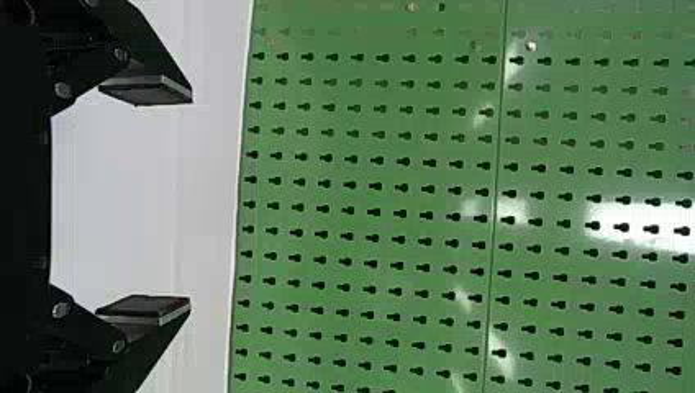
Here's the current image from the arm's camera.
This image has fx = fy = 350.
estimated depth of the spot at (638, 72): 63.2 cm
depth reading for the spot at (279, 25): 70.4 cm
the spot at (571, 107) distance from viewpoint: 64.3 cm
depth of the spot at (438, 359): 66.4 cm
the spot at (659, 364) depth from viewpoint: 62.3 cm
